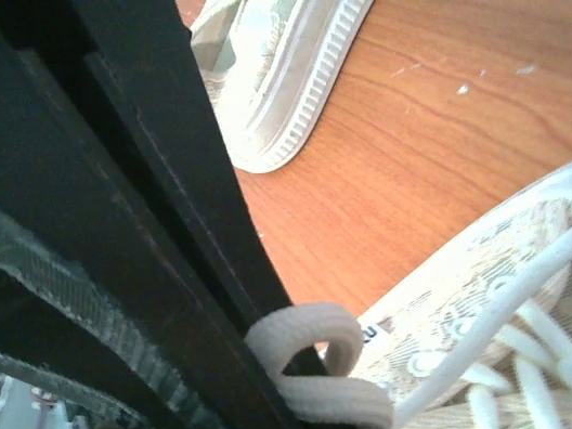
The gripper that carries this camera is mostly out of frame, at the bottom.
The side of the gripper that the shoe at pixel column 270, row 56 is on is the right.
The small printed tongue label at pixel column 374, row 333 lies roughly 6.7 centimetres from the fingertips.
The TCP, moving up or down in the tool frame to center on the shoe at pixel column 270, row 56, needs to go 7.1 centimetres up.
